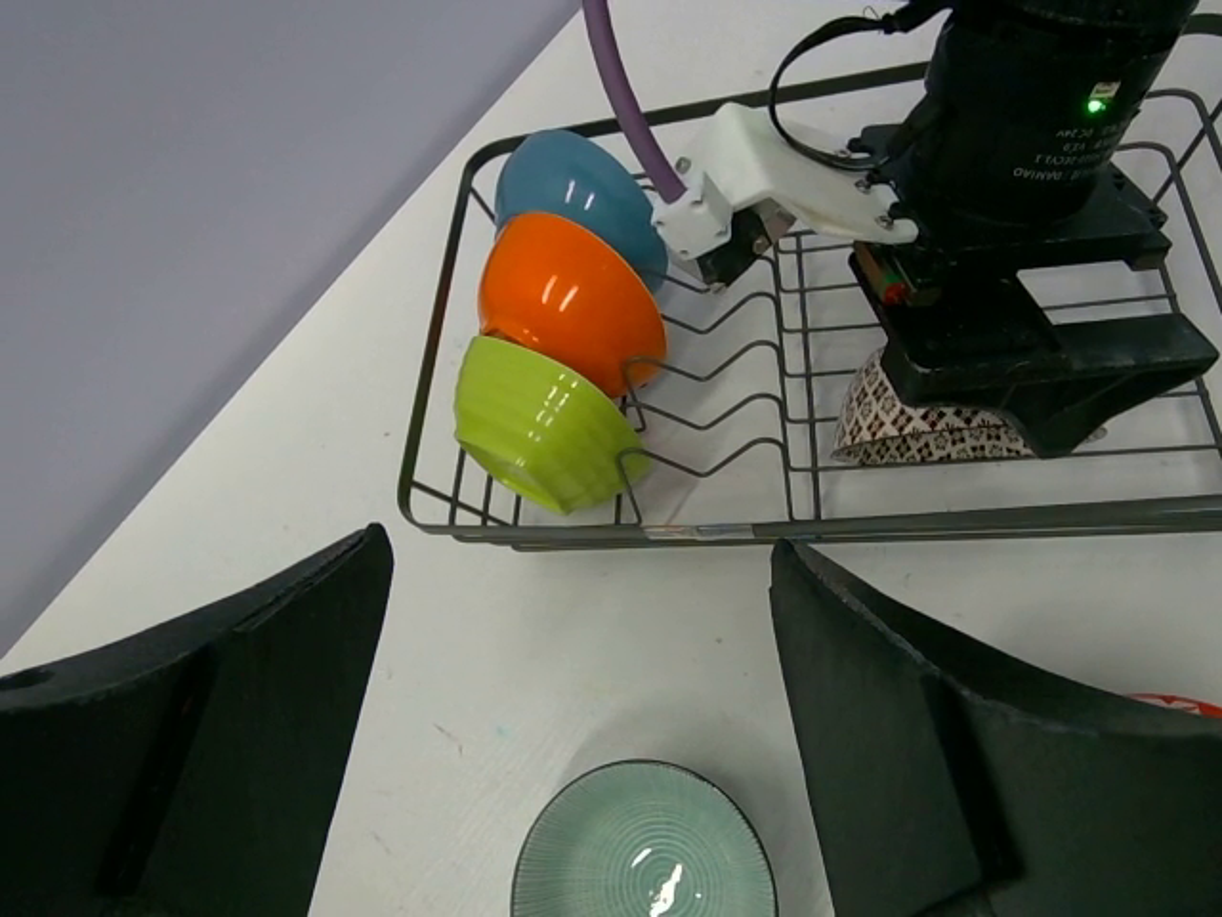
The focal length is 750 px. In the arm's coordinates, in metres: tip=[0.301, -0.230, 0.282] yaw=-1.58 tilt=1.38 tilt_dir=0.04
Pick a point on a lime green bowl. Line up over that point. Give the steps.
Lime green bowl: pixel (537, 425)
Spot straight below the gripper: (737, 742)
Offset right in the picture ≈ -0.069 m
Offset up in the picture ≈ 0.124 m
Picture right, in the arm's axes = (cos(yaw), sin(yaw)) = (cos(-1.58), sin(-1.58)) = (-0.009, -1.000)
Picture up, in the arm's axes = (-sin(yaw), cos(yaw)) = (1.000, -0.009)
Move = offset right * picture right + offset up * picture up = -0.069 * (-0.009, -1.000) + 0.124 * (1.000, -0.009) = (0.125, 0.068) m
Target = tip + move = (0.301, -0.230) + (0.125, 0.068) = (0.426, -0.162) m
Distance to move = sqrt(0.125^2 + 0.068^2) = 0.142 m
Lined up before the move (within 0.02 m)? 0.142 >= 0.02, so no
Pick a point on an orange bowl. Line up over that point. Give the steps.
Orange bowl: pixel (558, 291)
Spot straight below the gripper: (737, 742)
Offset right in the picture ≈ -0.059 m
Offset up in the picture ≈ 0.193 m
Picture right, in the arm's axes = (cos(yaw), sin(yaw)) = (cos(-1.58), sin(-1.58)) = (-0.009, -1.000)
Picture up, in the arm's axes = (-sin(yaw), cos(yaw)) = (1.000, -0.009)
Move = offset right * picture right + offset up * picture up = -0.059 * (-0.009, -1.000) + 0.193 * (1.000, -0.009) = (0.194, 0.057) m
Target = tip + move = (0.301, -0.230) + (0.194, 0.057) = (0.495, -0.173) m
Distance to move = sqrt(0.194^2 + 0.057^2) = 0.202 m
Lined up before the move (within 0.02 m)? 0.202 >= 0.02, so no
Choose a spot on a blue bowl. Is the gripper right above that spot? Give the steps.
Blue bowl: pixel (558, 172)
Spot straight below the gripper: (737, 742)
Offset right in the picture ≈ -0.058 m
Offset up in the picture ≈ 0.266 m
Picture right, in the arm's axes = (cos(yaw), sin(yaw)) = (cos(-1.58), sin(-1.58)) = (-0.009, -1.000)
Picture up, in the arm's axes = (-sin(yaw), cos(yaw)) = (1.000, -0.009)
Move = offset right * picture right + offset up * picture up = -0.058 * (-0.009, -1.000) + 0.266 * (1.000, -0.009) = (0.267, 0.056) m
Target = tip + move = (0.301, -0.230) + (0.267, 0.056) = (0.568, -0.174) m
Distance to move = sqrt(0.267^2 + 0.056^2) = 0.273 m
Lined up (within 0.02 m)? 0.273 >= 0.02, so no
